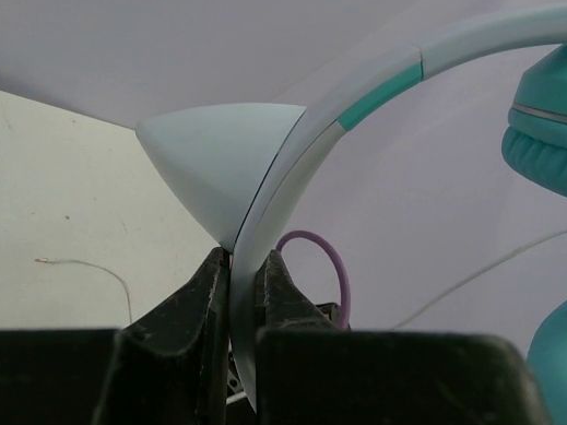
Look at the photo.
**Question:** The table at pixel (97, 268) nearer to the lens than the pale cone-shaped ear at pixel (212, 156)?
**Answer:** no

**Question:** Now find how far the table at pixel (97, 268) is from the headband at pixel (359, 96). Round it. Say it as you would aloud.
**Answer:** sixty-four centimetres

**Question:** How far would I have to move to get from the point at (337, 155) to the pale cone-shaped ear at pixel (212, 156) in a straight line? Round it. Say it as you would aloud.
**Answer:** eighty-six centimetres

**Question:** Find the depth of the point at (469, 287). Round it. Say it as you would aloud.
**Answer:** eighty-one centimetres

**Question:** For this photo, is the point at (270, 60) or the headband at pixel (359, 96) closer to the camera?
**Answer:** the headband at pixel (359, 96)

